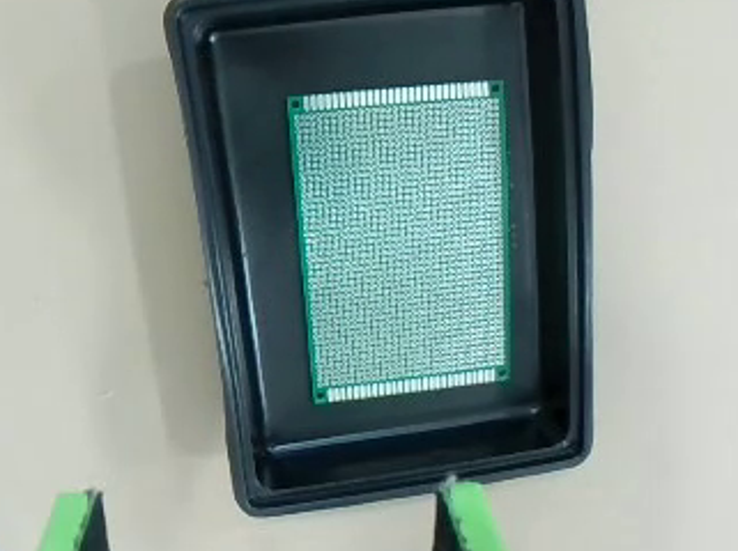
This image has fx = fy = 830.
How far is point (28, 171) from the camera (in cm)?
29.2
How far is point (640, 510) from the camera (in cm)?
34.9
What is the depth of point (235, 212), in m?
0.29
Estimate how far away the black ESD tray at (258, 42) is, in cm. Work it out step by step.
Real size ≈ 13.3 cm
Edge pixels: (206, 256), (588, 199)
Size in the image = √((588 − 206)² + (256 − 199)²) = 386 px
Distance from the camera = focal length × real size / size in the image = 830 × 13.3 / 386 = 28.6 cm
